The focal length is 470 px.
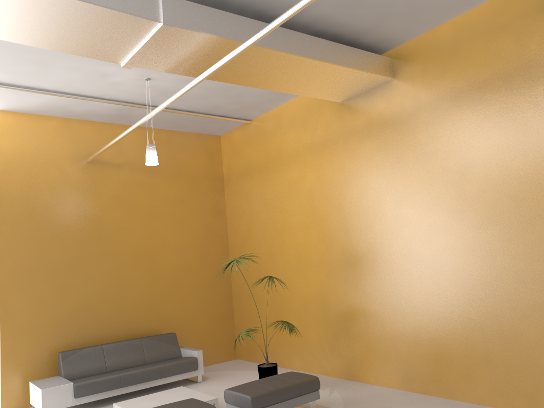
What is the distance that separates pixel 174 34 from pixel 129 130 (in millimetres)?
2364

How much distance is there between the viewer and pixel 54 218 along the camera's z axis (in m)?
7.55

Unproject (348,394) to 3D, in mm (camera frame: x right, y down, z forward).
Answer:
(999, 2502, 6172)

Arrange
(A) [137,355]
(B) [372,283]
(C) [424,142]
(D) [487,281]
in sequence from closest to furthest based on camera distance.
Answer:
(D) [487,281] < (C) [424,142] < (B) [372,283] < (A) [137,355]

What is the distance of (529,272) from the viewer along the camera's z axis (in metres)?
4.93

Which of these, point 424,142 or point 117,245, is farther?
point 117,245

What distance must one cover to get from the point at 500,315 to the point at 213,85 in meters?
4.90

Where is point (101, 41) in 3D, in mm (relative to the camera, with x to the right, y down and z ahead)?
(-1623, -1548, 4478)

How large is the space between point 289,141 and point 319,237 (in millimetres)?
1763

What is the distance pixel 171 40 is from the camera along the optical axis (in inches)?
180

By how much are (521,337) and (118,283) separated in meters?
6.07

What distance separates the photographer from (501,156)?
517 cm

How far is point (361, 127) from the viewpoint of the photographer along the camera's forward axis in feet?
22.2

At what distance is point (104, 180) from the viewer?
8132mm

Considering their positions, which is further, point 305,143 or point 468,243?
point 305,143

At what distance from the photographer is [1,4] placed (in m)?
3.78

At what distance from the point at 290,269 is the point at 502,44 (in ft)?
15.0

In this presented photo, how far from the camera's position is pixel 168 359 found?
7.81 metres

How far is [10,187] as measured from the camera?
723 centimetres

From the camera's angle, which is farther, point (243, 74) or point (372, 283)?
point (372, 283)

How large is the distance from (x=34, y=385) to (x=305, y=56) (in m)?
5.66

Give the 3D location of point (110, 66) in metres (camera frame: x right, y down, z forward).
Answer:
(-2.09, -1.79, 6.12)

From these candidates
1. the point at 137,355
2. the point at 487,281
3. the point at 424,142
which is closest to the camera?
the point at 487,281
